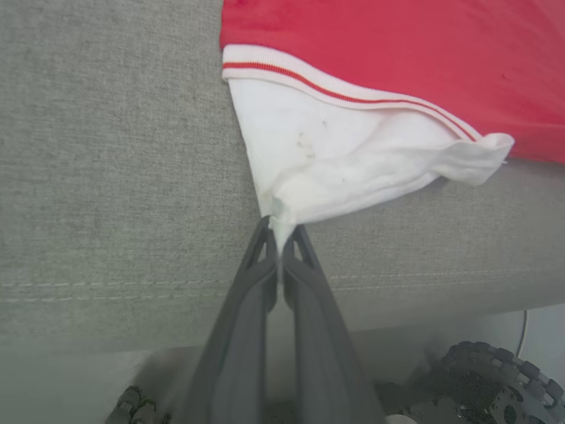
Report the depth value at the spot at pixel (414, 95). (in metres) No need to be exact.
Approx. 0.17 metres.
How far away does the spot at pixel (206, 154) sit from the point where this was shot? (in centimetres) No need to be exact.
Approx. 14 centimetres.
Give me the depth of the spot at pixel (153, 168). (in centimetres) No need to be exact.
Approx. 13 centimetres.
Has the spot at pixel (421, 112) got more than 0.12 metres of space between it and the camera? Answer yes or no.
Yes.
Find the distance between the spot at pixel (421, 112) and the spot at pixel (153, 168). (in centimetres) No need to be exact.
Approx. 15 centimetres.
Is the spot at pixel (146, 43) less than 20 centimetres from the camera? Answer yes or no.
Yes.
